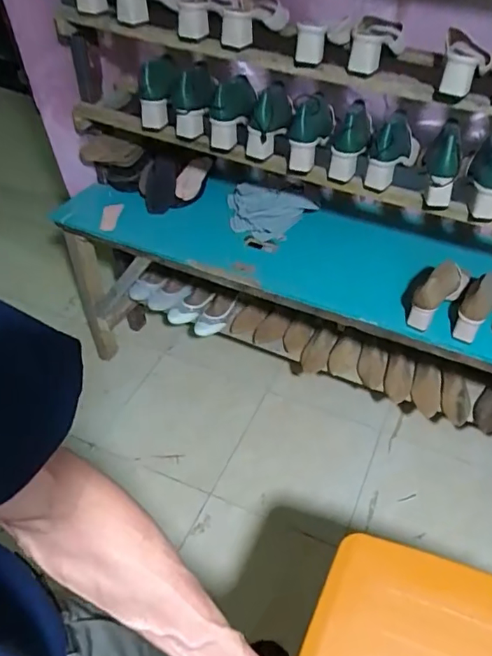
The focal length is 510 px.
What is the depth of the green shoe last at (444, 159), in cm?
99.6
